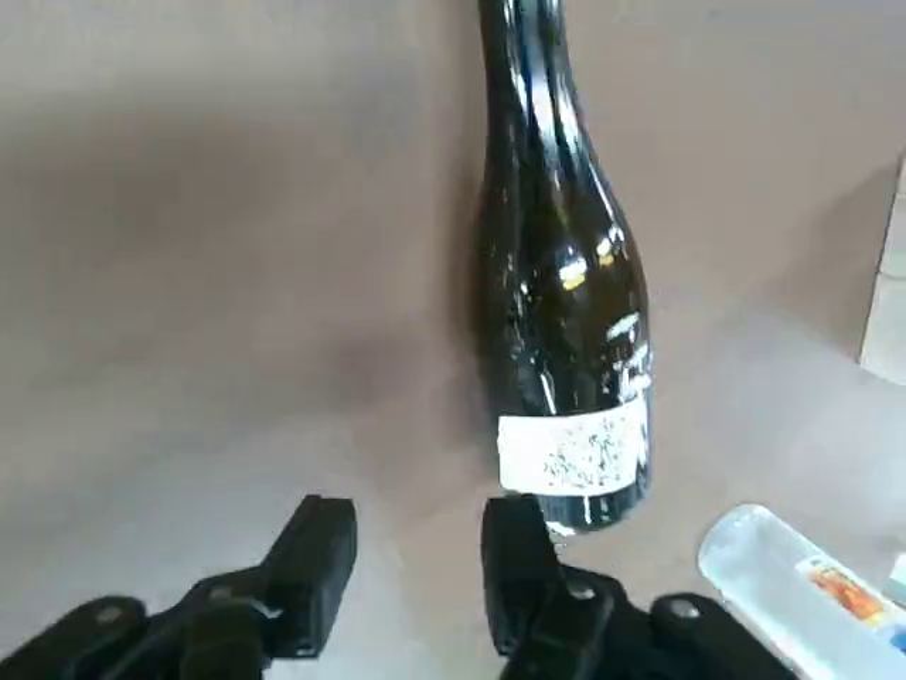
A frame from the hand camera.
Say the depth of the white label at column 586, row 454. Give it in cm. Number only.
25

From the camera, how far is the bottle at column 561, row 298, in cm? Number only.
23

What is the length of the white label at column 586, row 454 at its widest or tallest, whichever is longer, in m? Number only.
0.07

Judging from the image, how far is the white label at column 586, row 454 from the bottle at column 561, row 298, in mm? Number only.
77

